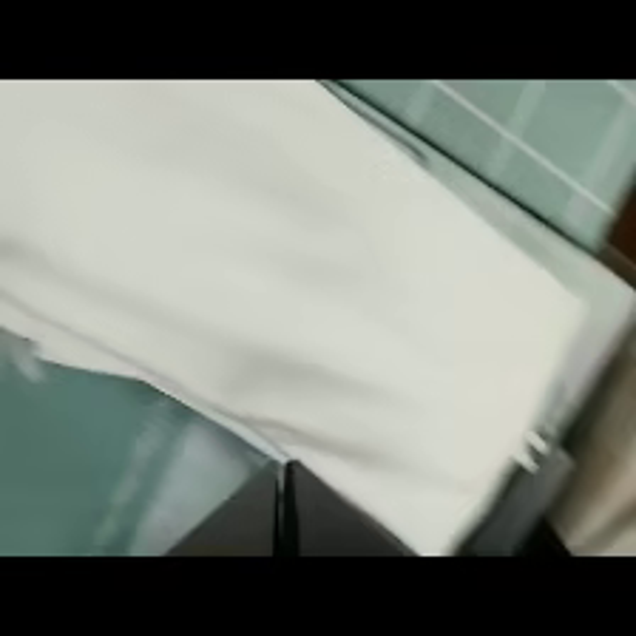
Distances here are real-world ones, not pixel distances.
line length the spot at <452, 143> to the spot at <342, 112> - 0.074 metres
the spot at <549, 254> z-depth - 0.417 metres
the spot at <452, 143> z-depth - 0.394 metres
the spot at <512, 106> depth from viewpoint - 0.390 metres
